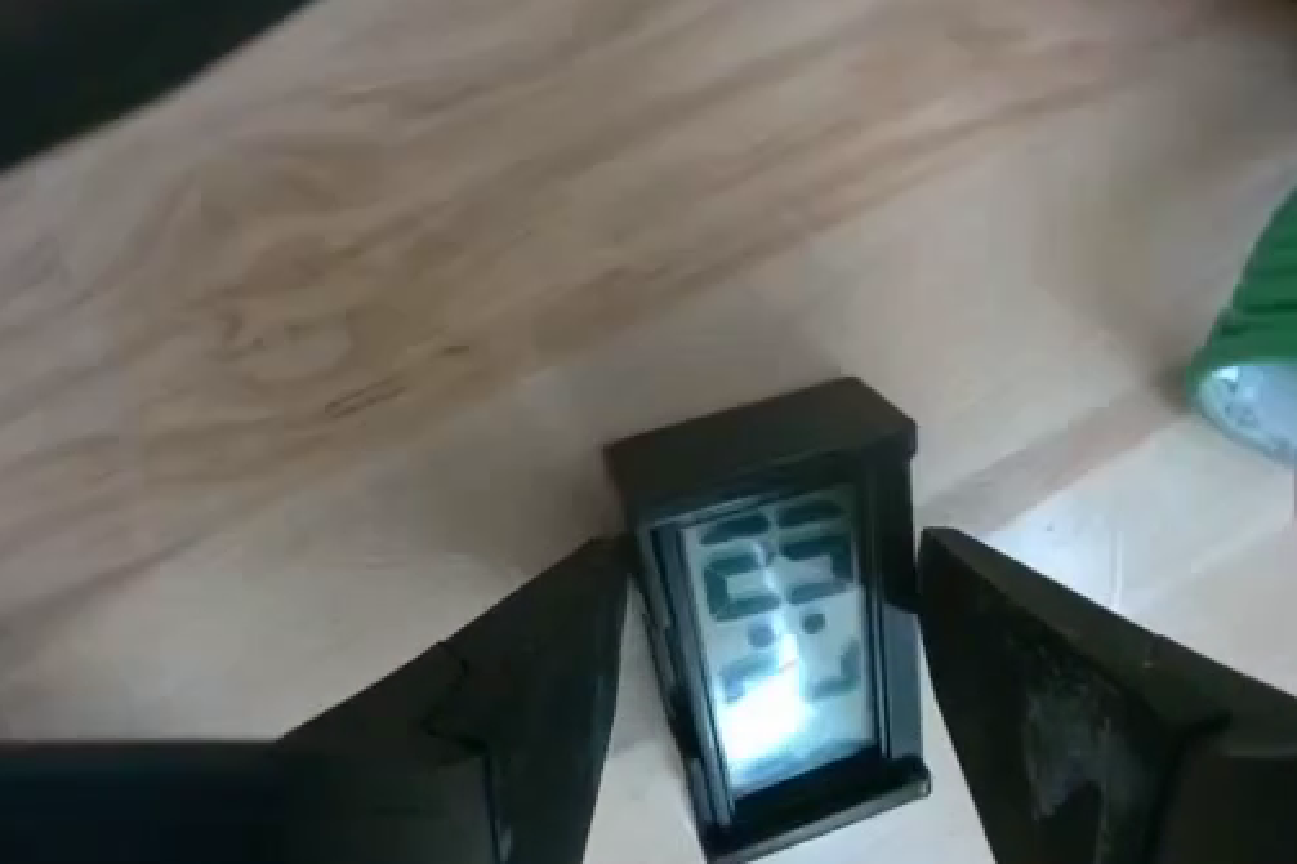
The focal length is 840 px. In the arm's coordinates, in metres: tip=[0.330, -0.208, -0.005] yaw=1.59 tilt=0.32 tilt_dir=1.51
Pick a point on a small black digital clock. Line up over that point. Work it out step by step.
Small black digital clock: pixel (767, 504)
Where the gripper would land: (779, 572)
Offset right in the image: about -0.005 m
Offset up in the image: about 0.014 m
Image right, in the arm's axes = (cos(yaw), sin(yaw)) = (cos(1.59), sin(1.59)) = (-0.019, 1.000)
Image up, in the arm's axes = (-sin(yaw), cos(yaw)) = (-1.000, -0.019)
Move = offset right * image right + offset up * image up = -0.005 * (-0.019, 1.000) + 0.014 * (-1.000, -0.019) = (-0.014, -0.005) m
Goal = tip + move = (0.330, -0.208) + (-0.014, -0.005) = (0.316, -0.213) m
Distance to move = sqrt((-0.014)^2 + (-0.005)^2) = 0.015 m
Lined up before the move (within 0.02 m)? 0.015 < 0.02, so yes
